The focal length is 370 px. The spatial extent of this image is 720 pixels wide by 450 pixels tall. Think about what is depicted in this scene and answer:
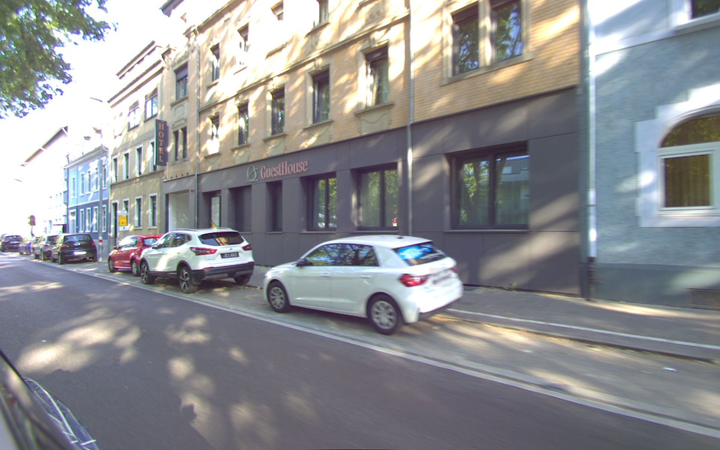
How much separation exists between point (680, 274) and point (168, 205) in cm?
2226

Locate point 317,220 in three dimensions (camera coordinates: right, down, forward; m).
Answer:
(-1.42, -0.12, 14.15)

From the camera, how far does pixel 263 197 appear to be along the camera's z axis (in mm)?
15126

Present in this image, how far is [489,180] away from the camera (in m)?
9.31

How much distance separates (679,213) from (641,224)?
0.64m

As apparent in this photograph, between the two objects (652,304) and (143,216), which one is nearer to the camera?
(652,304)

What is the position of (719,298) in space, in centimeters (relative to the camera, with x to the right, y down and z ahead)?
(630, 125, 646)

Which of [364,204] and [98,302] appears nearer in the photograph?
[98,302]

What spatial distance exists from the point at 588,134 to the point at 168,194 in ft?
67.9

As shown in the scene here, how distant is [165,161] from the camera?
69.8ft

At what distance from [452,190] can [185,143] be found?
53.2ft

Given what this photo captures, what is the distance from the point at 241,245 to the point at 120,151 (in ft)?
75.9

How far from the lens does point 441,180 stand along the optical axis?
31.9 feet

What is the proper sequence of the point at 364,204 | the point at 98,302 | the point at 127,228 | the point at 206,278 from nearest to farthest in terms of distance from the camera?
the point at 98,302 < the point at 206,278 < the point at 364,204 < the point at 127,228

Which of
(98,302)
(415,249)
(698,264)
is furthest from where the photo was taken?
(98,302)

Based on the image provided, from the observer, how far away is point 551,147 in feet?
26.3

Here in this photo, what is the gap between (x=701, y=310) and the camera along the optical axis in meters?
6.33

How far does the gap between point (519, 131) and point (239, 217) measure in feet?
41.2

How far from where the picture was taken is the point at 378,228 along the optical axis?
11721 mm

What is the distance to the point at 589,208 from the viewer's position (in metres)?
7.67

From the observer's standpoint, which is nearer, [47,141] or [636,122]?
[636,122]

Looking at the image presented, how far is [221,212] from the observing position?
1826 centimetres

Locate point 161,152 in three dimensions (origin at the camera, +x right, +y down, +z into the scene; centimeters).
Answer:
(-1087, -394, 2112)
